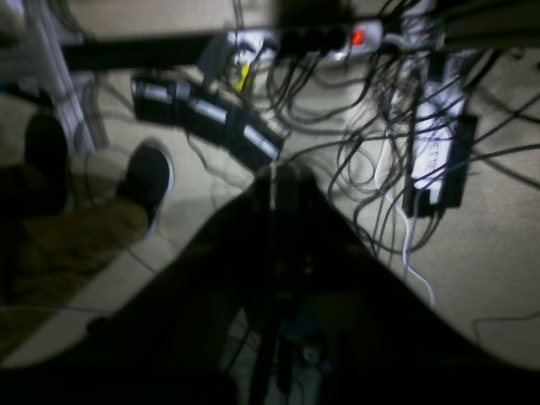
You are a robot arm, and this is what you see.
Can you estimate how far the surface at (136, 140) is from the surface at (528, 245) in centimeters?

55.2 cm

Based on this photo, what's the distance between the surface at (526, 218) and the surface at (493, 183) in centimeters?

6.8 cm

depth of the surface at (528, 245)
Measure in centimeters.

38.4 cm

What's the z-distance of the surface at (493, 183) from the camera in centimeters?

36.3 cm

Estimate the true distance between the surface at (532, 236) and the surface at (524, 197). Measure in centimeters.

5.8 cm

Tell me the distance from the viewpoint to the surface at (500, 191). Measure in centimeters.

36.5 cm

How much distance separates the camera from the surface at (524, 197) in centimeters?

36.3 cm

